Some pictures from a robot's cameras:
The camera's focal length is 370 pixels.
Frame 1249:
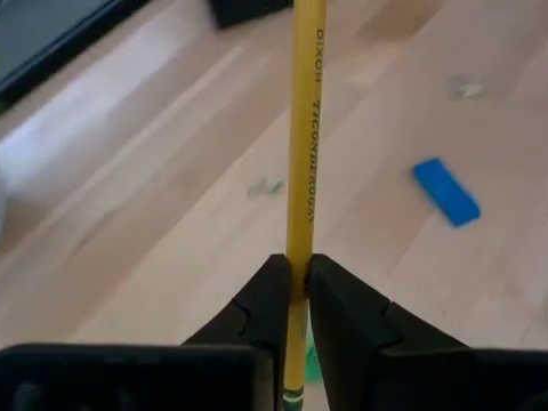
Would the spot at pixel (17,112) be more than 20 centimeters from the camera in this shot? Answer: yes
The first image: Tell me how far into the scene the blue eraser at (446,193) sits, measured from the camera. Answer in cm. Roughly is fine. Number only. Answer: 26
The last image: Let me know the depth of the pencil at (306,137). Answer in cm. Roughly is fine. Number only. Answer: 9
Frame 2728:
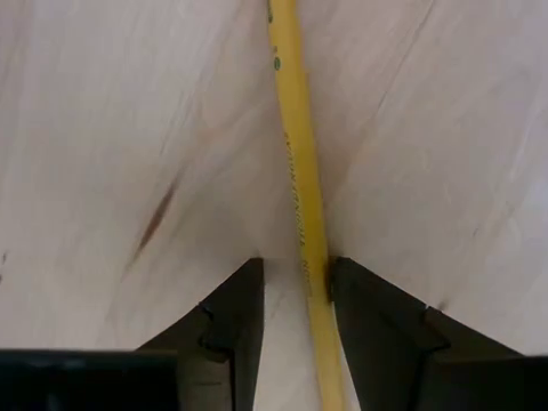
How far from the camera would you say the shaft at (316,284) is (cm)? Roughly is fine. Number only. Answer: 11
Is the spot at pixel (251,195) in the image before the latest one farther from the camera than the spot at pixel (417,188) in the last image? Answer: yes
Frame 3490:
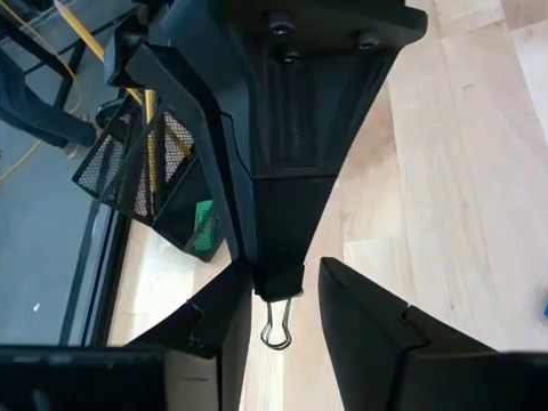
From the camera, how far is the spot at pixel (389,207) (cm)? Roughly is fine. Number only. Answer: 28
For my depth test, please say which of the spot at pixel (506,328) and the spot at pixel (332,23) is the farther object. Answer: spot at pixel (506,328)
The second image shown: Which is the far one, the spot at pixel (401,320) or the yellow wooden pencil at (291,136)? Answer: yellow wooden pencil at (291,136)
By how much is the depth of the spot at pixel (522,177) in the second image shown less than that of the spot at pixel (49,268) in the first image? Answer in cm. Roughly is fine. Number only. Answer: 15
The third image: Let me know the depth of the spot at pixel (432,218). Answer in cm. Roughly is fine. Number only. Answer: 27
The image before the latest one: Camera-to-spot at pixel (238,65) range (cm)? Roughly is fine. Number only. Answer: 10
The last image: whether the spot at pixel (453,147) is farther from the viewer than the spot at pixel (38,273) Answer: no
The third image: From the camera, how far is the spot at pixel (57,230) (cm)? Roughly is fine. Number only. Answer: 197
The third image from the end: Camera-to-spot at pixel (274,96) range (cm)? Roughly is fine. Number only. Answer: 33
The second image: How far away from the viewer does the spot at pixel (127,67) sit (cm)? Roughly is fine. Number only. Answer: 9
